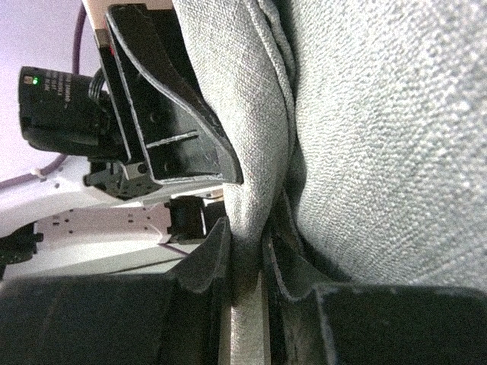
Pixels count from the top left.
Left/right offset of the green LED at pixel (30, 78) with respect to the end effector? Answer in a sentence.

The left/right gap between the gripper fingers and the green LED at pixel (30, 78) measures 15.4 centimeters left.

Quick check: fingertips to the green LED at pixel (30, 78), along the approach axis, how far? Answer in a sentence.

Counting only the direction the gripper points, the green LED at pixel (30, 78) is ahead of the jaw tips by 11.2 centimeters.

